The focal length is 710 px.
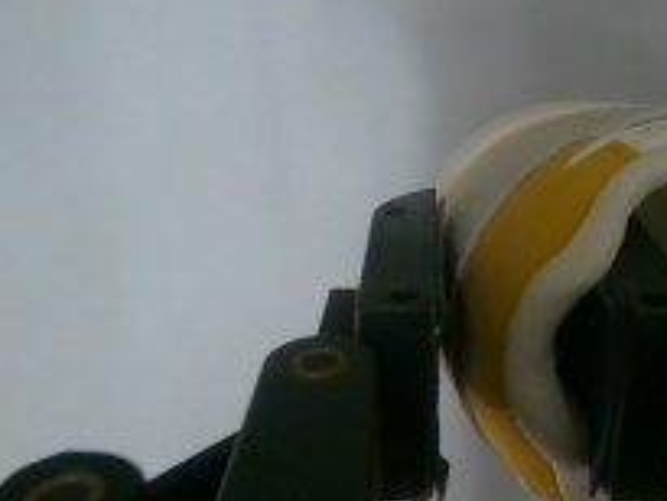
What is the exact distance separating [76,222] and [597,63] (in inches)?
5.26

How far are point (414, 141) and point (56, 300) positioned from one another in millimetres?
93

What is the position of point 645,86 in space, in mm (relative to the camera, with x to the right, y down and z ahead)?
(80, -42, 172)

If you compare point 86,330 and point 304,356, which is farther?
point 86,330

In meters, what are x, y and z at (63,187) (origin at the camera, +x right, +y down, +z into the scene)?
(-0.063, -0.015, 0.176)

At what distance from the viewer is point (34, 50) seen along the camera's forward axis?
0.573 ft

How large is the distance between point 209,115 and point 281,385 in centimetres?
11.4

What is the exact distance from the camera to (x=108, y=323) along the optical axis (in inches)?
6.96

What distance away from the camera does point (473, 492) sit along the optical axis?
0.176 metres

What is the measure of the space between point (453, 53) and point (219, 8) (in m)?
0.058

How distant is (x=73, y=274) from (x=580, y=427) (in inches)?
5.07

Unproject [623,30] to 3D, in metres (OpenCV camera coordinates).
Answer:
(0.074, -0.056, 0.171)

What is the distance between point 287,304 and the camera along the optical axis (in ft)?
0.575

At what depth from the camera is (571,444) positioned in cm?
8.8

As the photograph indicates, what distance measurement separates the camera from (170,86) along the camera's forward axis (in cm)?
17.4

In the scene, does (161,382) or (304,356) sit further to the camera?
(161,382)

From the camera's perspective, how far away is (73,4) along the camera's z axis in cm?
17.4

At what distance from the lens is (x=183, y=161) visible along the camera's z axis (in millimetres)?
175

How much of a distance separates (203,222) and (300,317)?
0.033 meters

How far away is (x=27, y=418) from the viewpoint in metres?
0.178

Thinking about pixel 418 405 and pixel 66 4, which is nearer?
pixel 418 405
